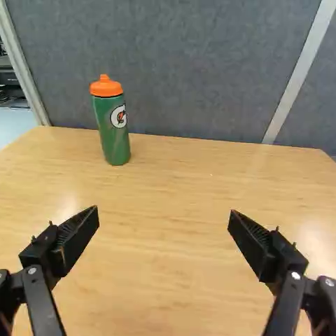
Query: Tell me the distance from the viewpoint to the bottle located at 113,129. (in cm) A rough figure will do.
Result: 41 centimetres
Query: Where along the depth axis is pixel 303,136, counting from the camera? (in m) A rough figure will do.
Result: 0.61 metres
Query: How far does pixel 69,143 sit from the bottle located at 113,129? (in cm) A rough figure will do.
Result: 24 centimetres
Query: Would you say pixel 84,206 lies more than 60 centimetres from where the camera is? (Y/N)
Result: N
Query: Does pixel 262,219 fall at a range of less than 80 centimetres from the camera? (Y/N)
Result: Y
